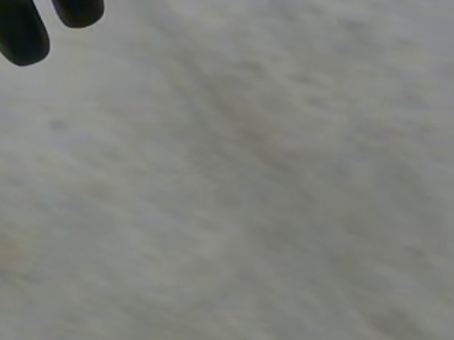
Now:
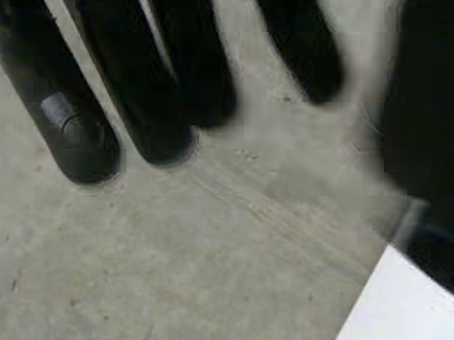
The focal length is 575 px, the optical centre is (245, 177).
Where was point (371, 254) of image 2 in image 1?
out of view
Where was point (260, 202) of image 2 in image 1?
[365, 328]
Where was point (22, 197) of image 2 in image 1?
[183, 258]
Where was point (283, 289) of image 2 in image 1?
out of view
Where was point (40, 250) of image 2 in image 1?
[182, 305]
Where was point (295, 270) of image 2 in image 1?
out of view
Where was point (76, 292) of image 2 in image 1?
out of view
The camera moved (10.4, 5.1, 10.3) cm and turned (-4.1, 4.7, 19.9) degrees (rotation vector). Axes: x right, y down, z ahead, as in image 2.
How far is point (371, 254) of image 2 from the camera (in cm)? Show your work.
Match in image 1: out of view, so can't triangulate
Depth by eye: about 53.4 cm
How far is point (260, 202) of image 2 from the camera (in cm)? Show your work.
Match in image 1: (365, 328)
Lens distortion: small
Without the rotation = (365, 328) rotated by (4.1, -4.7, -19.9) degrees = (352, 243)
Disparity in x = 352 - 260 = 92 px
Pixels from centre = 352 - 245 = 107 px
Depth = (focal length * move right - pixels from centre * move ahead) / disparity = (575 * 10.4 - 107 * 10.3) / 92 = (5980 - 1102.1) / 92 = 4877.9 / 92 = 53.0 cm
